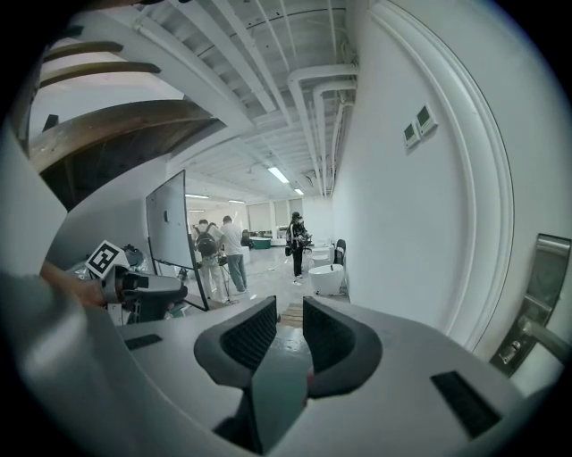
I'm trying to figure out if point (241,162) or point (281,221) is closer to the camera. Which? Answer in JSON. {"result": "point (241,162)"}
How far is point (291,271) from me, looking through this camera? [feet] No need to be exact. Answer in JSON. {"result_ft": 12}
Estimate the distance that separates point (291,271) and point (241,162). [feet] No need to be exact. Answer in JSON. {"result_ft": 10}
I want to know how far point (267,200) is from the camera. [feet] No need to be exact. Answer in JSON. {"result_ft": 14}
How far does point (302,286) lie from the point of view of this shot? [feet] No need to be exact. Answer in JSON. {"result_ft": 9}
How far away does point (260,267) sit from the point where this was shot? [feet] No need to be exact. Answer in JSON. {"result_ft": 14}
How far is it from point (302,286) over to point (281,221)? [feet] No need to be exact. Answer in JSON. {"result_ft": 8}
